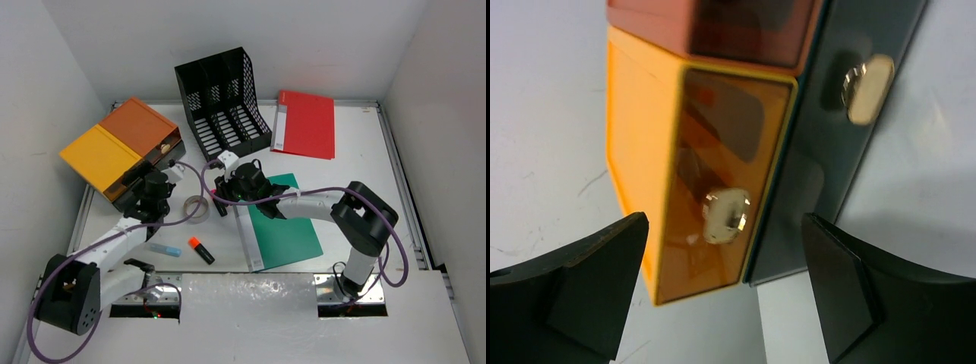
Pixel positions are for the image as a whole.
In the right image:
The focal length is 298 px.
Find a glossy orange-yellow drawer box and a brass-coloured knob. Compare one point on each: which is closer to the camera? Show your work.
Glossy orange-yellow drawer box: at (638, 144), depth ≈ 22.7 cm
Brass-coloured knob: at (726, 216), depth ≈ 17.6 cm
Depths: 17.6 < 22.7
Closer: brass-coloured knob
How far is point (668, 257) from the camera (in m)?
0.188
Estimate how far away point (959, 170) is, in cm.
17.5
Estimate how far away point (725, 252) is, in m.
0.210
